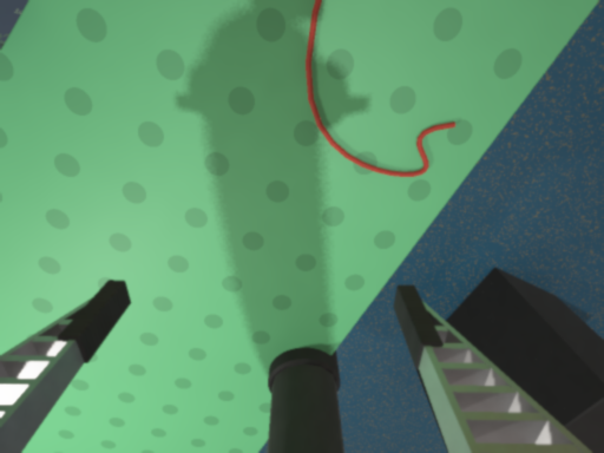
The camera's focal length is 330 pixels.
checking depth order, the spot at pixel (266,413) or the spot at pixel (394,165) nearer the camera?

Of the spot at pixel (394,165) and the spot at pixel (266,413), the one nearer the lens is the spot at pixel (394,165).

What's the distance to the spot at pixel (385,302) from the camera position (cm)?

The depth of the spot at pixel (385,302) is 133.9 centimetres.

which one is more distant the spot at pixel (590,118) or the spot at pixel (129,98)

In terms of distance to the camera, between the spot at pixel (590,118) and the spot at pixel (129,98) the larger belongs to the spot at pixel (590,118).

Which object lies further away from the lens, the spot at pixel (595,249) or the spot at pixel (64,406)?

Between the spot at pixel (595,249) and the spot at pixel (64,406), the greater distance from the camera belongs to the spot at pixel (595,249).

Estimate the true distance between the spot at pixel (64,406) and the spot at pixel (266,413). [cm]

The real-world distance between the spot at pixel (64,406) and the spot at pixel (266,413) is approximately 27.2 centimetres.

